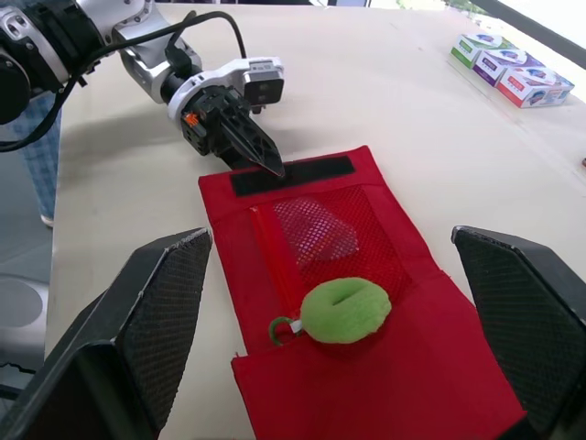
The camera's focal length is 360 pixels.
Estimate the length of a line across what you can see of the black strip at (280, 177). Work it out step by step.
Physical size: about 12.8 cm
Edges: (233, 186), (352, 164)
Size in pixels = sqrt((352 - 233)^2 + (186 - 164)^2) = 121 px
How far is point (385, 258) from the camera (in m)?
0.314
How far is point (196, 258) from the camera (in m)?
0.091
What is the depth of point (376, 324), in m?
0.236
